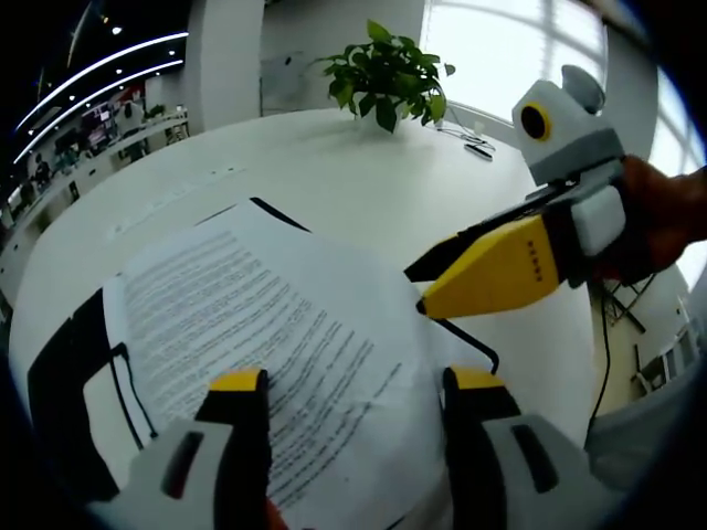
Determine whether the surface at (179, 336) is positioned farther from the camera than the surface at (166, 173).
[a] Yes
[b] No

b

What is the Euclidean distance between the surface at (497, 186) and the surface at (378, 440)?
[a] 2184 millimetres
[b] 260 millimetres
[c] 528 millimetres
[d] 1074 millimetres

c

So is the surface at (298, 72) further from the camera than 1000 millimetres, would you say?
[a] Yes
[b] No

a

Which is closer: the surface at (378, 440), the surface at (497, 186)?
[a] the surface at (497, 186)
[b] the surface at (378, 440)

b

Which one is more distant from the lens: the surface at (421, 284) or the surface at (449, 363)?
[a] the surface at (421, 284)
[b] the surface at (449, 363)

a

